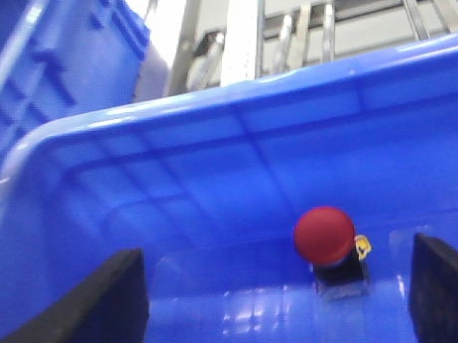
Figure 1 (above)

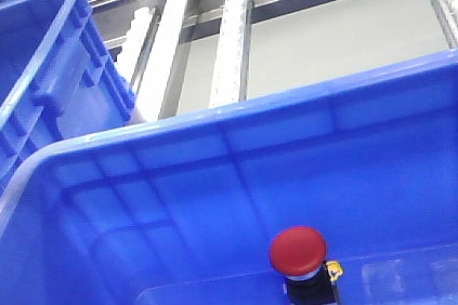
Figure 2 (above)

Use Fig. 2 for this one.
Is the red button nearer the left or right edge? right
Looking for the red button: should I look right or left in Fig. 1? right
